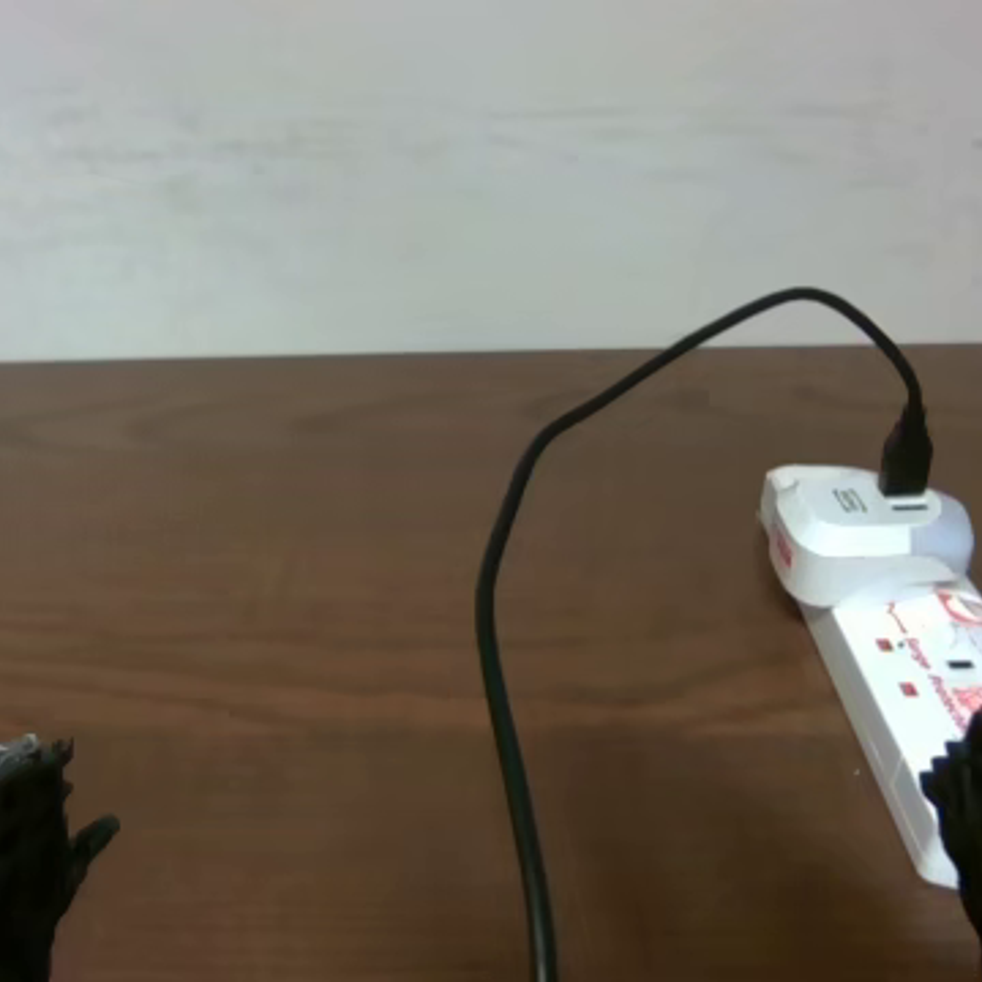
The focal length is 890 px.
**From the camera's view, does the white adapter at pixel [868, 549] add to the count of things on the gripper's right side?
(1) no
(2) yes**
(2) yes

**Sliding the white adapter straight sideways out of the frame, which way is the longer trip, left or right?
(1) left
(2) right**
(1) left

